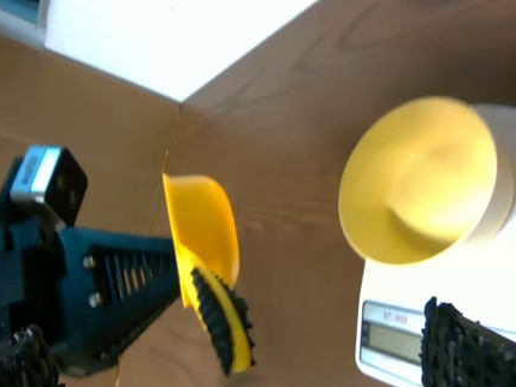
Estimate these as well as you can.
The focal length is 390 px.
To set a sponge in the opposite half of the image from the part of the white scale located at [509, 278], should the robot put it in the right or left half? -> left
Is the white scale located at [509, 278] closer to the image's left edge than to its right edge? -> no
